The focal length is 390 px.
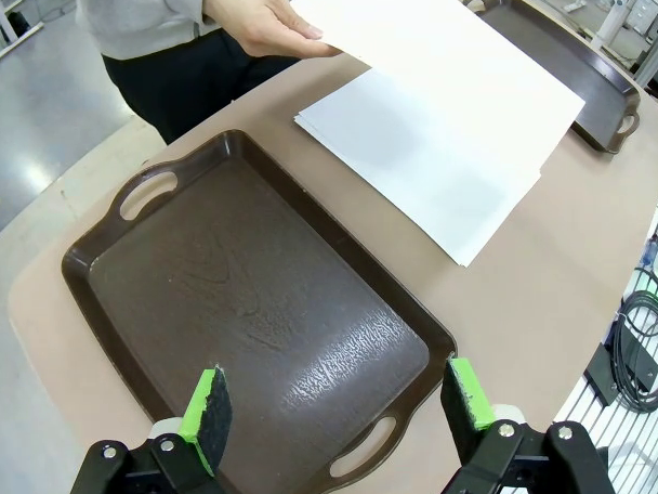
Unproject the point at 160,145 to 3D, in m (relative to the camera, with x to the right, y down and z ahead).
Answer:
(-0.712, -0.432, 1.520)

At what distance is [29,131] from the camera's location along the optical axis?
5.021 ft

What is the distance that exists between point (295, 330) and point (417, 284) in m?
0.147

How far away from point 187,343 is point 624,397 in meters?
0.708

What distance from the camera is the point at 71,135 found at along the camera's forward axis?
5.008ft

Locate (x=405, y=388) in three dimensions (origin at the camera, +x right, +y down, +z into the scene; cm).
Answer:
(8.0, 14.8, 38.7)

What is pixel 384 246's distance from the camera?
45.3 cm

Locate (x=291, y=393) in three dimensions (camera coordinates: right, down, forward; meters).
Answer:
(-0.038, 0.150, 0.379)

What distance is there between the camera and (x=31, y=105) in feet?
5.244

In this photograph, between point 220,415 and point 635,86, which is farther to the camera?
point 635,86

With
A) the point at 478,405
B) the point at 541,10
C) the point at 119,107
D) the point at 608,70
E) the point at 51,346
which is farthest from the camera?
the point at 119,107

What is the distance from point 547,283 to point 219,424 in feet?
1.507

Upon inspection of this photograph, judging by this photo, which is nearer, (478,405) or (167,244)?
(478,405)

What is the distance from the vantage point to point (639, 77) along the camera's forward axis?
1530 millimetres

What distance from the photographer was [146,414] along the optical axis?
337 mm

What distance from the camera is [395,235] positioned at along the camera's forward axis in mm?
460

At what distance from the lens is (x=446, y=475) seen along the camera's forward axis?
35.7 cm

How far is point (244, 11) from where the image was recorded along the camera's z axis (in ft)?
1.064

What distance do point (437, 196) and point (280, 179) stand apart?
0.198m

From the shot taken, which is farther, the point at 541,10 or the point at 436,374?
the point at 541,10

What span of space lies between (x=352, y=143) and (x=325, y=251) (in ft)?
0.530

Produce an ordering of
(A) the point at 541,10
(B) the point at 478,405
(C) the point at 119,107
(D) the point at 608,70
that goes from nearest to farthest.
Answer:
(B) the point at 478,405, (D) the point at 608,70, (A) the point at 541,10, (C) the point at 119,107

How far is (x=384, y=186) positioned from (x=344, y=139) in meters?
0.088
